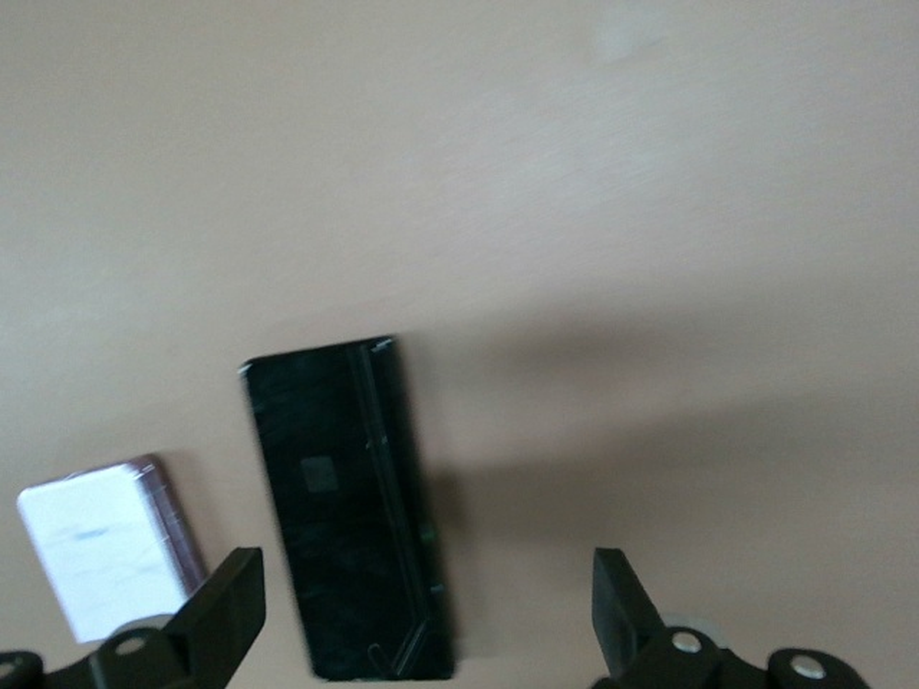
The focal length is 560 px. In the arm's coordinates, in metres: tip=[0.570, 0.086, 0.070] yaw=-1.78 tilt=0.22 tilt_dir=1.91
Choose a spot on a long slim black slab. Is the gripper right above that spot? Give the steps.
Long slim black slab: at (349, 503)
Going straight down, the gripper lands at: (474, 457)
Error right in the picture ≈ -0.054 m
Error up in the picture ≈ -0.020 m
Picture right, in the arm's axes = (cos(yaw), sin(yaw)) = (cos(-1.78), sin(-1.78)) = (-0.208, -0.978)
Picture up, in the arm's axes = (-sin(yaw), cos(yaw)) = (0.978, -0.208)
Move = error right × picture right + error up × picture up = -0.054 × (-0.208, -0.978) + (-0.020) × (0.978, -0.208) = (-0.008, 0.057) m
New position = tip + move = (0.570, 0.086) + (-0.008, 0.057) = (0.562, 0.143) m
Distance to move = √((-0.008)² + 0.057²) = 0.058 m
Lined up (within 0.02 m)? 0.058 ≥ 0.02, so no
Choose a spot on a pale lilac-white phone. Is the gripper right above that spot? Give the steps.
Pale lilac-white phone: at (102, 554)
Going straight down, the gripper lands at: (474, 457)
Error right in the picture ≈ -0.181 m
Error up in the picture ≈ -0.052 m
Picture right, in the arm's axes = (cos(yaw), sin(yaw)) = (cos(-1.78), sin(-1.78)) = (-0.208, -0.978)
Picture up, in the arm's axes = (-sin(yaw), cos(yaw)) = (0.978, -0.208)
Move = error right × picture right + error up × picture up = -0.181 × (-0.208, -0.978) + (-0.052) × (0.978, -0.208) = (-0.013, 0.188) m
New position = tip + move = (0.570, 0.086) + (-0.013, 0.188) = (0.557, 0.274) m
Distance to move = √((-0.013)² + 0.188²) = 0.188 m
Lined up (within 0.02 m)? 0.188 ≥ 0.02, so no
